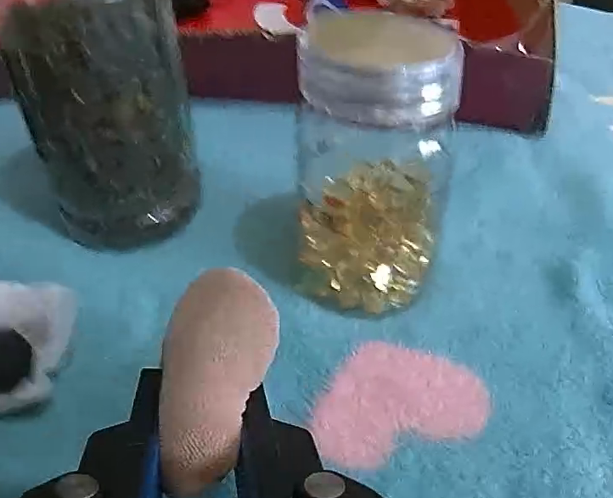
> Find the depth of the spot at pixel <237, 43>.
216 mm
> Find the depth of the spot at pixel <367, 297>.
153 mm
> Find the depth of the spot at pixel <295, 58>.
219 mm
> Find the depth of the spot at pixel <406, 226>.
140 mm
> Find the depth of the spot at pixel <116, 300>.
163 mm
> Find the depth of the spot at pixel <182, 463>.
93 mm
